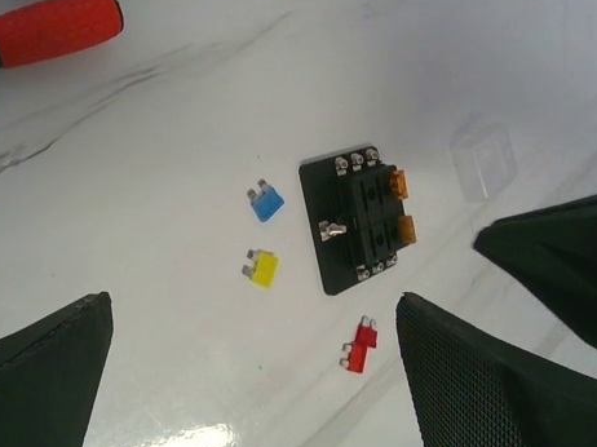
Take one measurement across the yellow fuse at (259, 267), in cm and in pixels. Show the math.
Physical size ≈ 1.9 cm
Endpoints: (254, 282), (265, 252)
Size in the image = √((265 − 254)² + (282 − 252)²) = 32 px
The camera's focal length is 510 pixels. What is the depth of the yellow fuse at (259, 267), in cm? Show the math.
Depth = focal length × physical size ÷ size in the image = 510 × 1.9 ÷ 32 = 30.3 cm
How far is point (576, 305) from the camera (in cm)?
23.7
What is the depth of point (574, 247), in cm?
23.2
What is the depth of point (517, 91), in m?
0.47
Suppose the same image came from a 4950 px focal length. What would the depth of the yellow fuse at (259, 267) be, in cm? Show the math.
Depth = focal length × physical size ÷ size in the image = 4950 × 1.9 ÷ 32 = 293.9 cm
